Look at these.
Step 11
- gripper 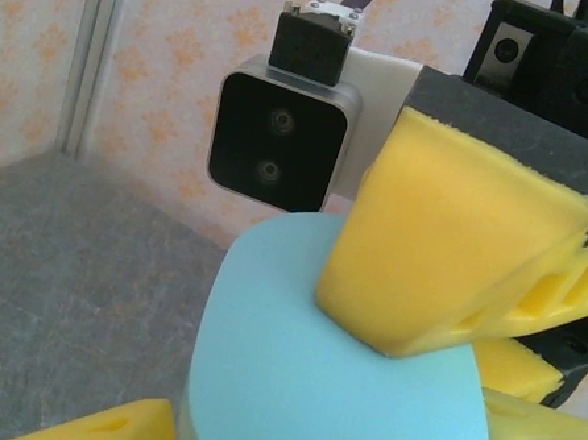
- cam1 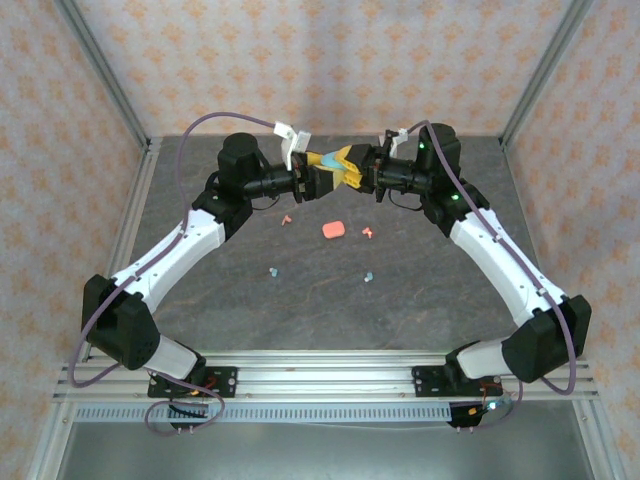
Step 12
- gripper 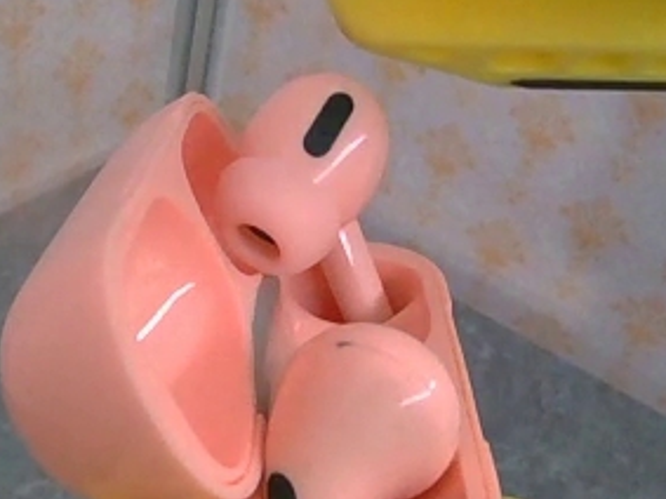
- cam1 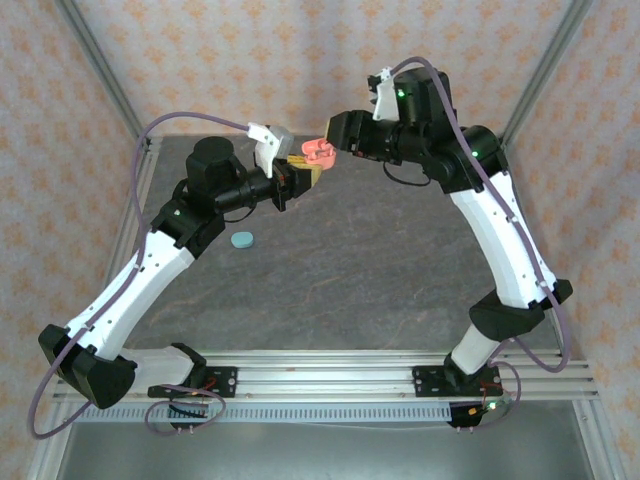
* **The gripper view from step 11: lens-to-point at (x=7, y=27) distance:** 59.7 cm.
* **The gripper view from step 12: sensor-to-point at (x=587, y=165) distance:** 74.8 cm.
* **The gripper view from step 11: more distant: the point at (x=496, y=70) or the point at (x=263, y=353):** The point at (x=496, y=70).
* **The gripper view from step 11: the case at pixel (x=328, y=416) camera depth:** 6.8 cm.
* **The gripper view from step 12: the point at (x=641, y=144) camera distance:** 71.8 cm.
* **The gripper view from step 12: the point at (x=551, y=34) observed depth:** 12.0 cm.
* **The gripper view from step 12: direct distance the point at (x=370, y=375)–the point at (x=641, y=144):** 69.8 cm.
